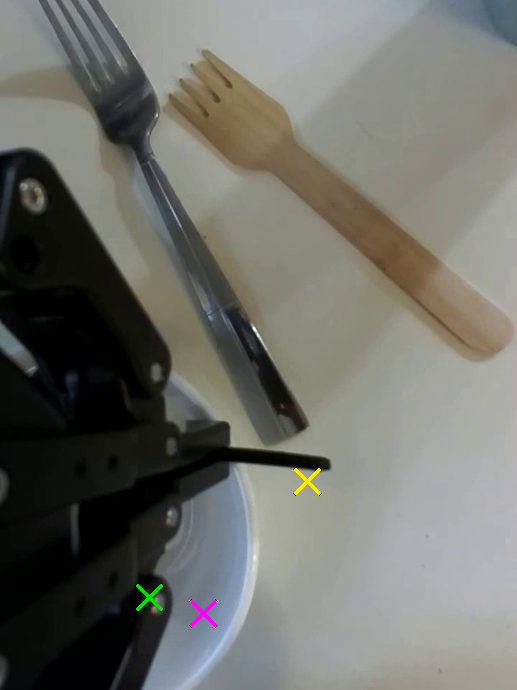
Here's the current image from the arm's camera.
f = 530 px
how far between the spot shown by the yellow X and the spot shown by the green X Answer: ~4 inches
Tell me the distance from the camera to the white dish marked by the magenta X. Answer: About 7 inches from the camera.
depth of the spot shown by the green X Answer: Depth: 5 inches.
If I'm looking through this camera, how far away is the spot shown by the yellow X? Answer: 8 inches.
